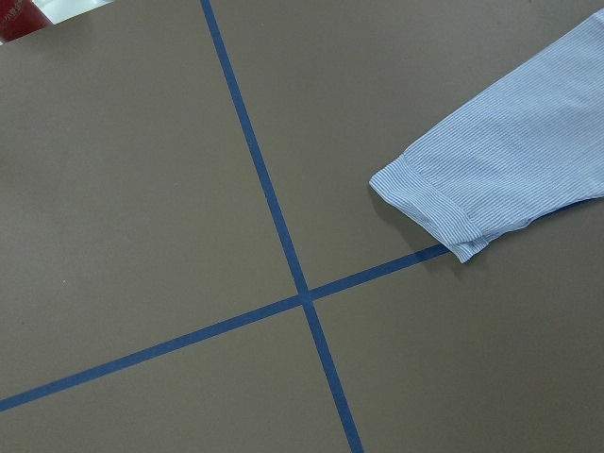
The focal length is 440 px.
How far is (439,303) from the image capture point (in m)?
0.391

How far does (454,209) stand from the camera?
0.394 metres

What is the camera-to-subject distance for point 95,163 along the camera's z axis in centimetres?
46.3

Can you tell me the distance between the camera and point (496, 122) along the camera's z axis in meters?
0.424

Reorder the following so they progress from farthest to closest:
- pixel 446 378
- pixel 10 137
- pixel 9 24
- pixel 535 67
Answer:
pixel 9 24, pixel 10 137, pixel 535 67, pixel 446 378

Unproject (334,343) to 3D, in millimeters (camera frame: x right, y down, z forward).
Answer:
(29, 103, 392)

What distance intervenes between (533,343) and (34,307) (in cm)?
46.5

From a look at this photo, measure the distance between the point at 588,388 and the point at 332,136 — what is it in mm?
316

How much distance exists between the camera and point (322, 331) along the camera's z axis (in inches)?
15.57

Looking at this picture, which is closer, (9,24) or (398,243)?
(398,243)

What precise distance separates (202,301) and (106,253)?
11.2 centimetres

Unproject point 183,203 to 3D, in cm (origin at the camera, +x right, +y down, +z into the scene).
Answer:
(-11.9, -2.6, 44.1)

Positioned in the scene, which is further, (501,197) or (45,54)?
(45,54)

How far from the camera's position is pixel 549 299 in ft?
1.251

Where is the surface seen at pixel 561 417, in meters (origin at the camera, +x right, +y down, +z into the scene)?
(0.212, 0.155, 0.358)

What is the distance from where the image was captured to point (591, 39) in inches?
17.15

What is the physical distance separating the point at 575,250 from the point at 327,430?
0.886 ft

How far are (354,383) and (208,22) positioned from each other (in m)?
0.411

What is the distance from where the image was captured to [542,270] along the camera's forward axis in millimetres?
388

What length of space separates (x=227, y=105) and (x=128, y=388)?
29.4cm

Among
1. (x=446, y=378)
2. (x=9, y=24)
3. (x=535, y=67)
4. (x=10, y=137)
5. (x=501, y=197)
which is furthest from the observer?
(x=9, y=24)

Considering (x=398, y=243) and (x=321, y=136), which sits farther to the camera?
(x=321, y=136)

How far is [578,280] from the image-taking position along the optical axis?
1.255ft
